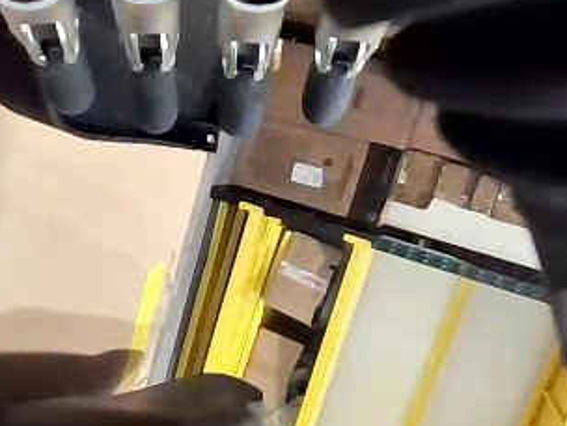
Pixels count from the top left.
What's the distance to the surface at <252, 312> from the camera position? I'd say 184.4 cm.
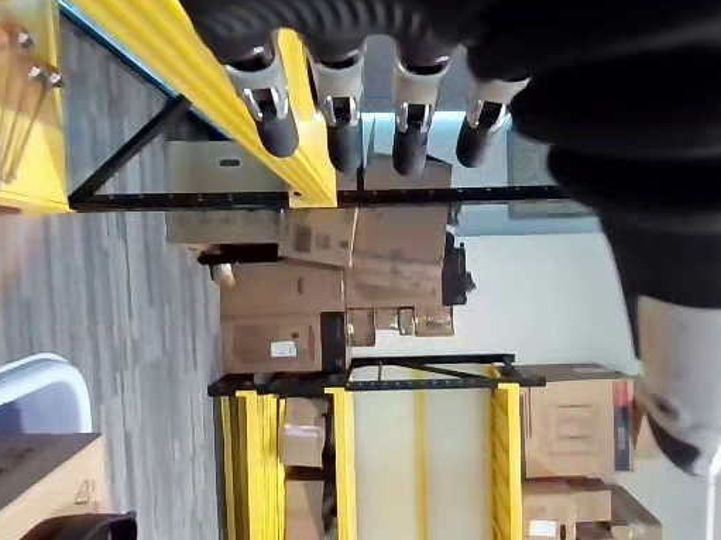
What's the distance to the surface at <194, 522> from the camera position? I'd say 155.8 cm.
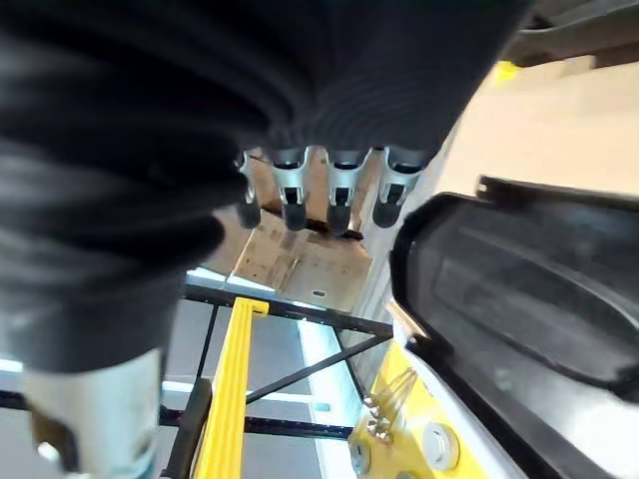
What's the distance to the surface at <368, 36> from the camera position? I'd say 6.6 cm.
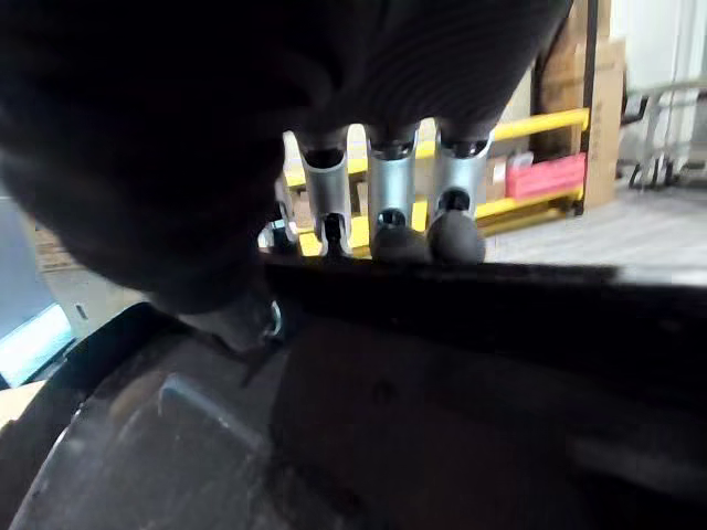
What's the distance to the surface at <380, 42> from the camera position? I'd say 7.4 cm.
